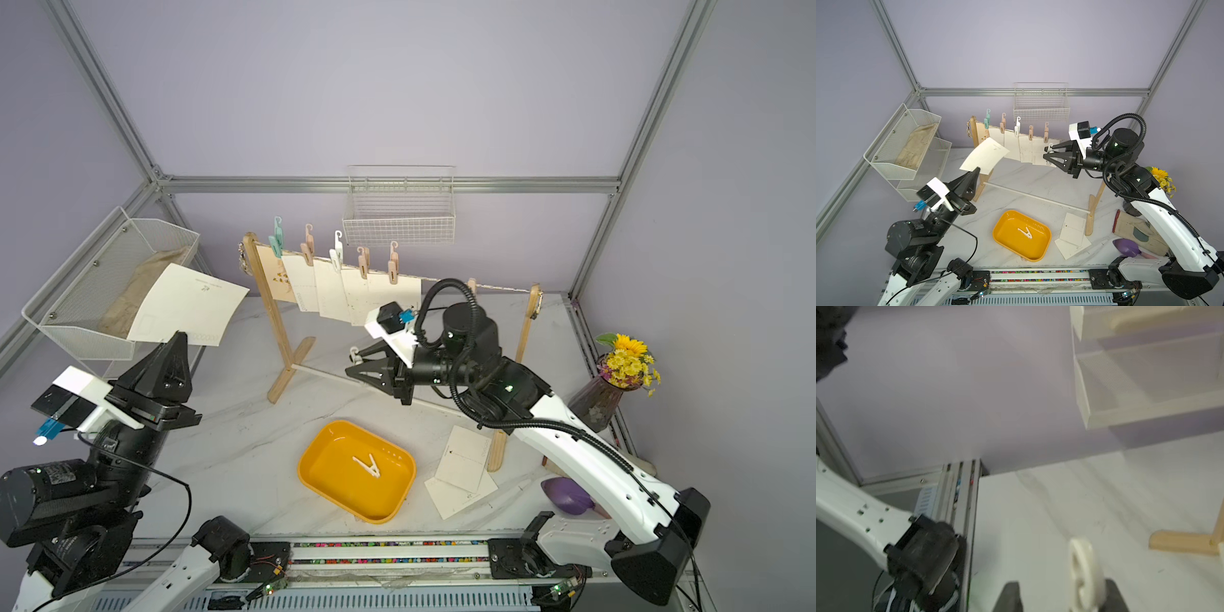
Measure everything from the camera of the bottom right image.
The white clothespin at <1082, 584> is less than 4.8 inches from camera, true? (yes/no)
yes
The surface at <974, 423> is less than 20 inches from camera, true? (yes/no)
no
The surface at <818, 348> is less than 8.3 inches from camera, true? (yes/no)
no
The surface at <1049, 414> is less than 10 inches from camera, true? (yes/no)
no
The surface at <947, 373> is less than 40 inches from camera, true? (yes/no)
yes
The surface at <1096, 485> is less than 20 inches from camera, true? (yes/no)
no
